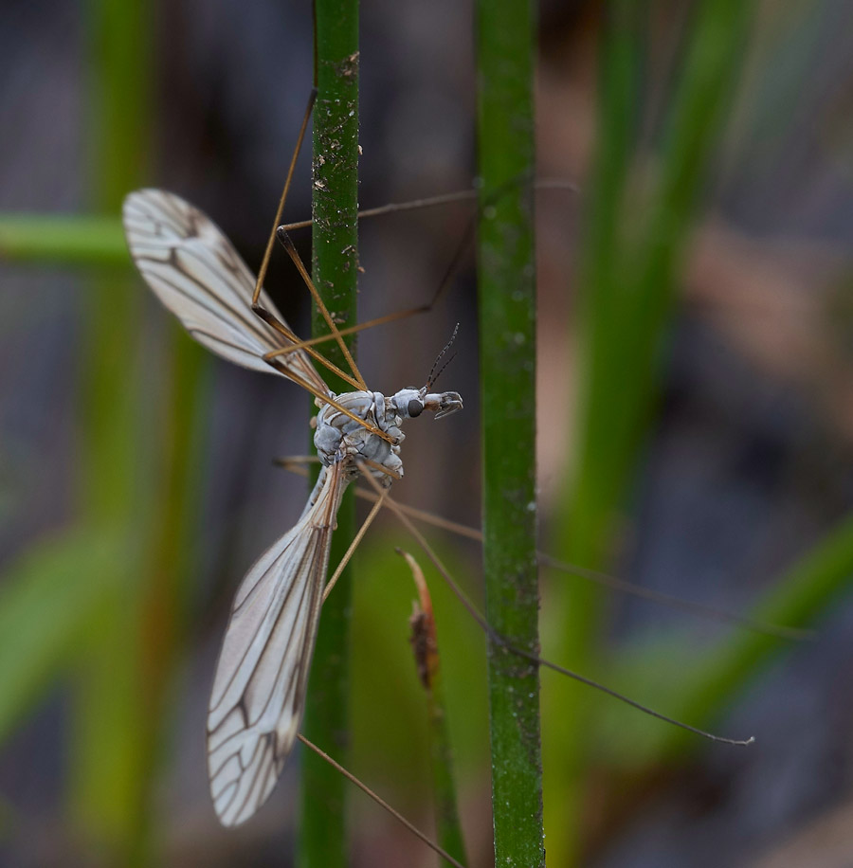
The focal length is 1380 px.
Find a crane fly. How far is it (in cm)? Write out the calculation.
Location: (303, 550)
Edges: (208, 218), (251, 815)
Span in the image = √((251 − 208)² + (815 − 218)²) = 599 px
Physical span ≈ 3.2 cm
Distance = focal length × physical span / span in the image = 1380 × 3.2 / 599 = 7.4 cm
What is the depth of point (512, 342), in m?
0.06
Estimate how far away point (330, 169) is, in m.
0.06
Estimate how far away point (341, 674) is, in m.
0.07
